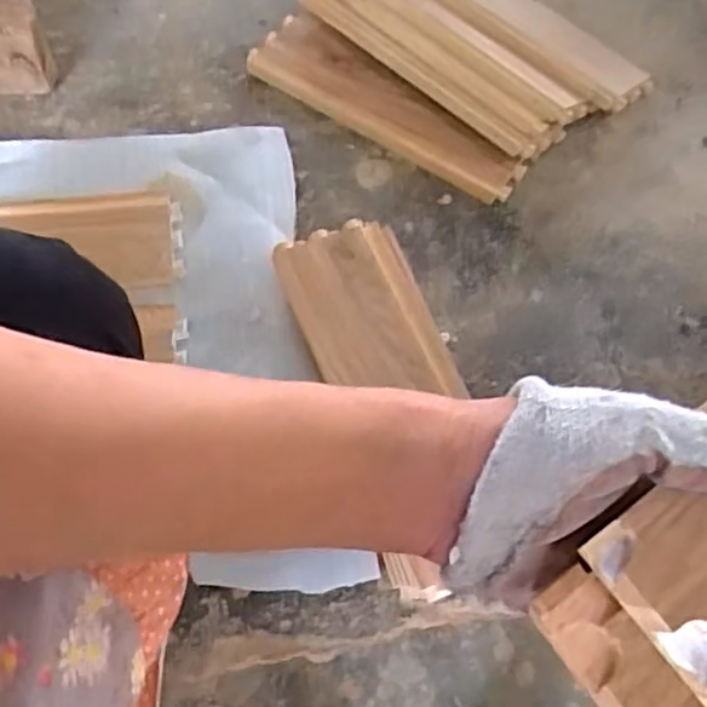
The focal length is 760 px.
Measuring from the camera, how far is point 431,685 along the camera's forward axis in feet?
2.26

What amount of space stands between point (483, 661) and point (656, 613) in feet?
1.65

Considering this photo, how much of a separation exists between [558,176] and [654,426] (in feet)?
2.59

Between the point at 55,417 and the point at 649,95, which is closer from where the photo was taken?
the point at 55,417

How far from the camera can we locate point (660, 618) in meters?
0.24

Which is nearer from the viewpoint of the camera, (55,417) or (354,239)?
(55,417)

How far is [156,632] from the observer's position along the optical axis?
1.128ft

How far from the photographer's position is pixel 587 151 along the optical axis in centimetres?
100.5

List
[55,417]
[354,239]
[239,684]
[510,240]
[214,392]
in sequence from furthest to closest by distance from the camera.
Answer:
[510,240], [354,239], [239,684], [214,392], [55,417]

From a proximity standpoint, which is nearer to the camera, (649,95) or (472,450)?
(472,450)

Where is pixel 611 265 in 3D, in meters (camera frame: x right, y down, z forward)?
(0.298, -0.101, 0.890)

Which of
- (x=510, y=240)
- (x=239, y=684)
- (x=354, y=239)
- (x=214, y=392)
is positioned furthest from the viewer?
(x=510, y=240)

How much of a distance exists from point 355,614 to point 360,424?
1.668ft

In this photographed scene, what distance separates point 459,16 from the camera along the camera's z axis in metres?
1.02

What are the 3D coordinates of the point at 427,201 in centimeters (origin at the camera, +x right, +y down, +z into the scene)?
(8.9, -18.3, 92.6)

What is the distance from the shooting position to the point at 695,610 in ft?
0.79

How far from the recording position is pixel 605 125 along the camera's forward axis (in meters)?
1.03

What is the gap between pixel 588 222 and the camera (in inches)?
37.44

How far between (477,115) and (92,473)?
32.58 inches

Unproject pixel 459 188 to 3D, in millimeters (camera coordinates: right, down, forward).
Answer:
(129, -202, 940)

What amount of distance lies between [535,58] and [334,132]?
28.0 cm

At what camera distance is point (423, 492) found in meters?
0.25

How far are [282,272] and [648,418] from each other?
23.60 inches
